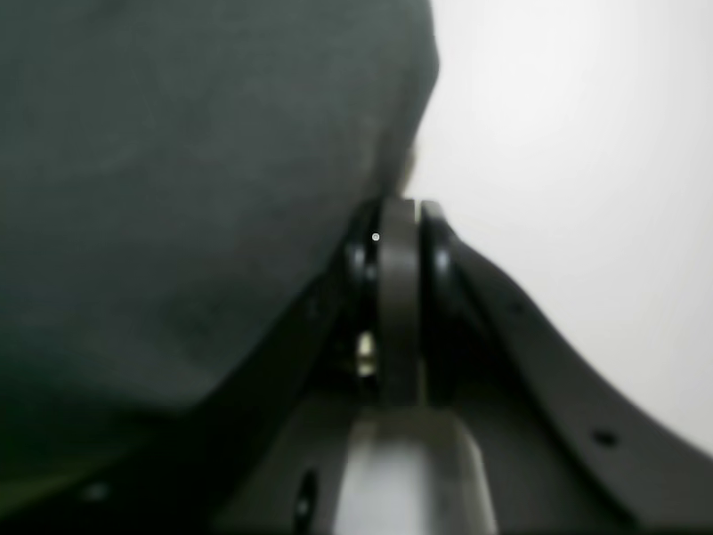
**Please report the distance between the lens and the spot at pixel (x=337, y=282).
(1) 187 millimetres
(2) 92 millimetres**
(2)

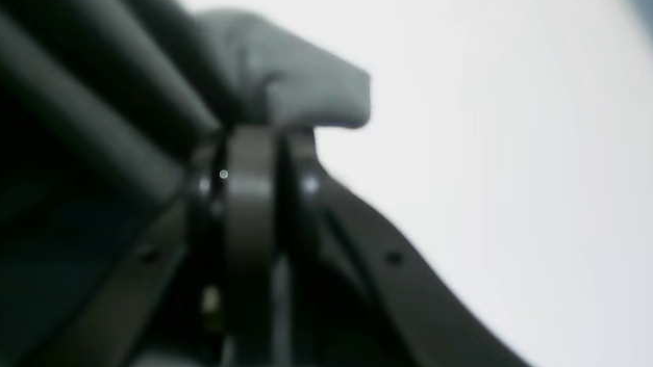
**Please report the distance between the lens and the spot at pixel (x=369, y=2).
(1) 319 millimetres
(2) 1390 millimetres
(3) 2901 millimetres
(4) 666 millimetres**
(1)

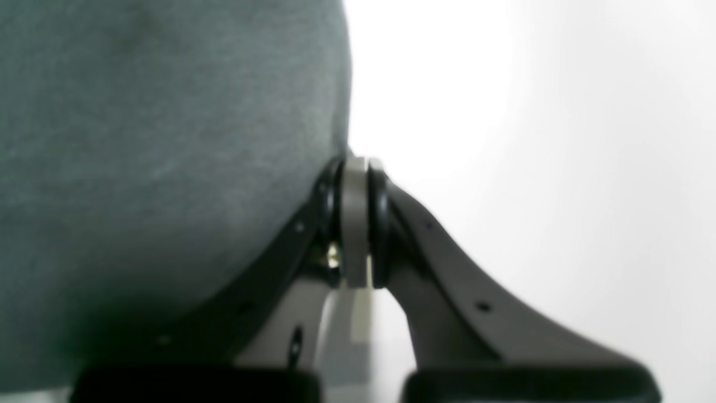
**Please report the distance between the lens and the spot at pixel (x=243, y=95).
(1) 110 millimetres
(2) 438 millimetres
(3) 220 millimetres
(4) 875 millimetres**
(1)

